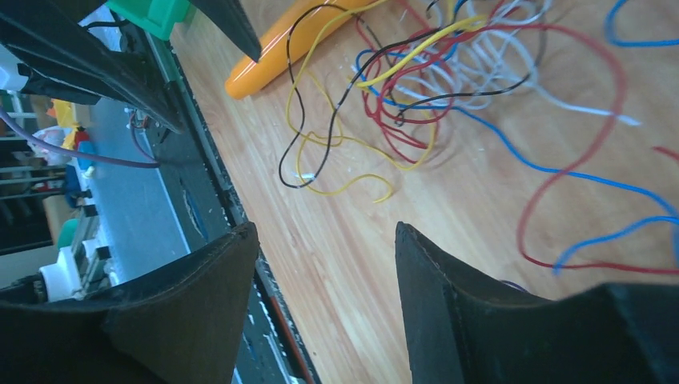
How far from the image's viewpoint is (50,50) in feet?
0.500

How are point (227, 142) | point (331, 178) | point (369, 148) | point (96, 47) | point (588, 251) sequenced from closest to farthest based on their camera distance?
point (96, 47)
point (588, 251)
point (369, 148)
point (331, 178)
point (227, 142)

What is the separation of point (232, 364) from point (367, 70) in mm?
211

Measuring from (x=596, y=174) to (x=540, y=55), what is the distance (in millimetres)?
68

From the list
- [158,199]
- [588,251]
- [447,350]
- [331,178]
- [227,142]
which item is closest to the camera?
[447,350]

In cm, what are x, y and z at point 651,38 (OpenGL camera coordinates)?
(14.2, 6.8, -15.3)

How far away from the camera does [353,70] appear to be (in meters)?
0.265

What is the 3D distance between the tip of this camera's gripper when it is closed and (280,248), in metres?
0.221

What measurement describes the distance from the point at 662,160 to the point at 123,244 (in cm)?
81.6

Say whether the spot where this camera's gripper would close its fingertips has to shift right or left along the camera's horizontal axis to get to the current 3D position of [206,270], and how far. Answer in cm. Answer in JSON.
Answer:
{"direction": "left", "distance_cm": 2.9}

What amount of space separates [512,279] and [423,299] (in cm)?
14.3

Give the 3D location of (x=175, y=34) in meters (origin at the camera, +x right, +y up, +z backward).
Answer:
(-0.209, 0.203, -0.445)

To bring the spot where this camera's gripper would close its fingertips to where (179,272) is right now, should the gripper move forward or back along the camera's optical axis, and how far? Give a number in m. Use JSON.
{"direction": "back", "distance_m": 0.060}

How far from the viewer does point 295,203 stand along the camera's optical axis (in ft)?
1.092

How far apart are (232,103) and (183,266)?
0.318 meters

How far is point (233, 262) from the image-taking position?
114mm

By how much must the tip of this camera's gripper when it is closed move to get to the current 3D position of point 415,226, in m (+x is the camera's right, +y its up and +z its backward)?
(0.063, -0.009, -0.099)

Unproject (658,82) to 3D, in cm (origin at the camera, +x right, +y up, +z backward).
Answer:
(14.5, 4.9, -15.4)

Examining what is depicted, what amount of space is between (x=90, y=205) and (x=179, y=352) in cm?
91.6

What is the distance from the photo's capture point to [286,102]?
0.322m

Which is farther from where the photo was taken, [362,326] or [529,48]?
[362,326]

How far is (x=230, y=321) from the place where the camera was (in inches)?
4.37

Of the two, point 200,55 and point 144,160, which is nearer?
point 200,55

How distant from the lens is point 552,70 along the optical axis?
17.9 cm

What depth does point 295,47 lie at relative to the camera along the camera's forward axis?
268 mm

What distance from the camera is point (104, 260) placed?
0.785 meters

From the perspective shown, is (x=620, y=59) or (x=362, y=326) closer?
(x=620, y=59)
